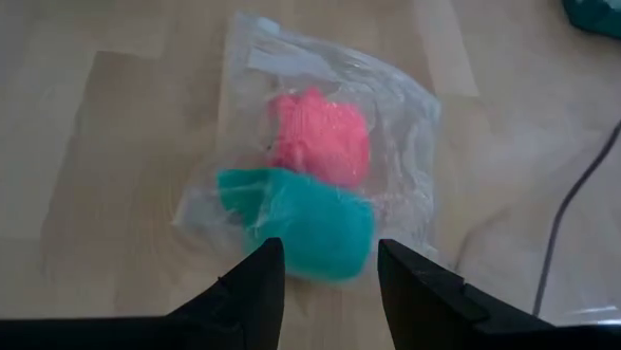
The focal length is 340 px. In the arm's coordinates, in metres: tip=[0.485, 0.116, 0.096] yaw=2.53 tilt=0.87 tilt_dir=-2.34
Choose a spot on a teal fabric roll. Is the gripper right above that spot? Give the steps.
Teal fabric roll: pixel (315, 227)
Where the gripper would land: (286, 305)
Error right in the image ≈ 0.004 m
Error up in the image ≈ 0.024 m
Image right, in the arm's axes = (cos(yaw), sin(yaw)) = (cos(2.53), sin(2.53)) = (-0.819, 0.574)
Image up, in the arm's axes = (-sin(yaw), cos(yaw)) = (-0.574, -0.819)
Move = error right × image right + error up × image up = 0.004 × (-0.819, 0.574) + 0.024 × (-0.574, -0.819) = (-0.017, -0.017) m
Target = tip + move = (0.485, 0.116) + (-0.017, -0.017) = (0.468, 0.099) m
Distance to move = √((-0.017)² + (-0.017)²) = 0.024 m
Lined up (within 0.02 m)? 0.024 ≥ 0.02, so no
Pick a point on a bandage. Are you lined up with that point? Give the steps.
Bandage: pixel (320, 135)
Where the gripper would land: (286, 305)
Error right in the image ≈ 0.009 m
Error up in the image ≈ 0.077 m
Image right, in the arm's axes = (cos(yaw), sin(yaw)) = (cos(2.53), sin(2.53)) = (-0.819, 0.574)
Image up, in the arm's axes = (-sin(yaw), cos(yaw)) = (-0.574, -0.819)
Move = error right × image right + error up × image up = 0.009 × (-0.819, 0.574) + 0.077 × (-0.574, -0.819) = (-0.052, -0.058) m
Target = tip + move = (0.485, 0.116) + (-0.052, -0.058) = (0.433, 0.058) m
Distance to move = √((-0.052)² + (-0.058)²) = 0.078 m
Lined up (within 0.02 m)? 0.078 ≥ 0.02, so no
